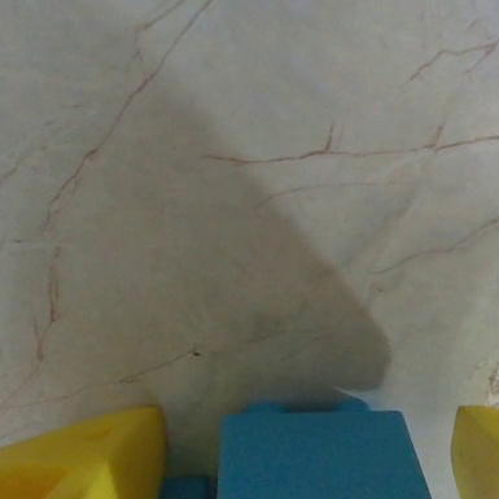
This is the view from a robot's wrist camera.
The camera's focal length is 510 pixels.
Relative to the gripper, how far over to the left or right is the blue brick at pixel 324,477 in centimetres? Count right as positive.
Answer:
0.2
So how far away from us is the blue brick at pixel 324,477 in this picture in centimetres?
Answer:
7.5
